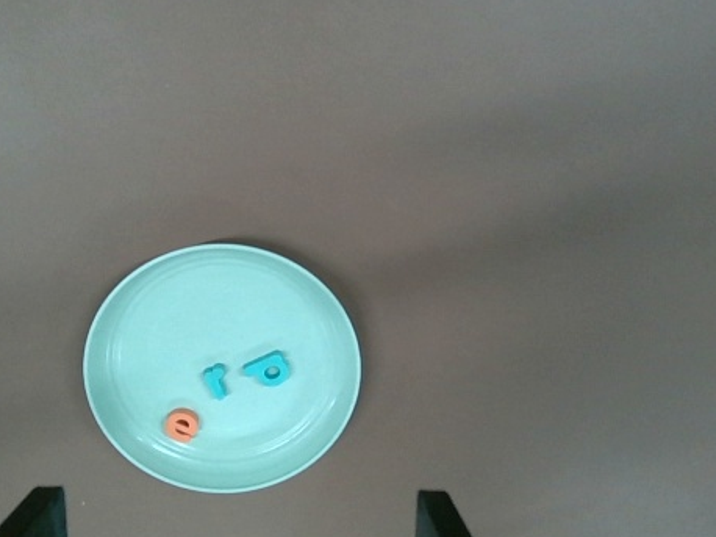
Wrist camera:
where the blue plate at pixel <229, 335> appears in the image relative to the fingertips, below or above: above
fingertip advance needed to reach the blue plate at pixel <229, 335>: 0.285 meters
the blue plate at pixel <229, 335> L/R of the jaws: left
